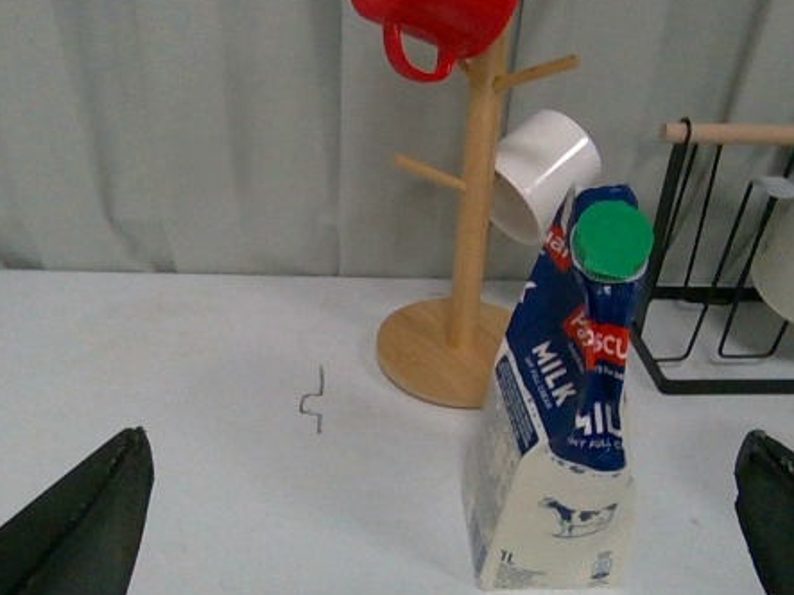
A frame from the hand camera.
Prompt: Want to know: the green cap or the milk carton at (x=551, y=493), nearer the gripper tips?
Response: The green cap

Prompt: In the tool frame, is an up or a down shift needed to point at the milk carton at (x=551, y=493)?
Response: Down

